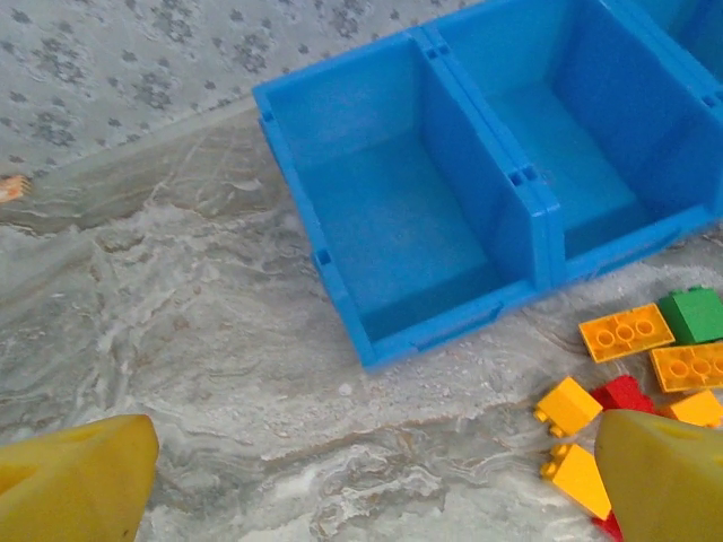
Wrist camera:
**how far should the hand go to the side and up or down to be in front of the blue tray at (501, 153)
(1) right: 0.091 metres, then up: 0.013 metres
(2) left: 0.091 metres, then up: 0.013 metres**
1

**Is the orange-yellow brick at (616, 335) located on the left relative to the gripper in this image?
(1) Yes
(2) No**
2

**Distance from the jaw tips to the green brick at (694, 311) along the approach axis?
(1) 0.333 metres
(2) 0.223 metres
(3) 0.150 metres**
2

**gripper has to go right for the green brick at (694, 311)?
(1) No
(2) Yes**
2

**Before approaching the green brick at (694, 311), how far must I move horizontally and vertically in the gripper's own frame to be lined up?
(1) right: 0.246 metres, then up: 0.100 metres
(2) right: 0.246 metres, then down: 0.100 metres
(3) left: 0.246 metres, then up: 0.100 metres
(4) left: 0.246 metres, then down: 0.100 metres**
2

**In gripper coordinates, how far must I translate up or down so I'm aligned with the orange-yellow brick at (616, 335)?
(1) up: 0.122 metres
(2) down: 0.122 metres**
2

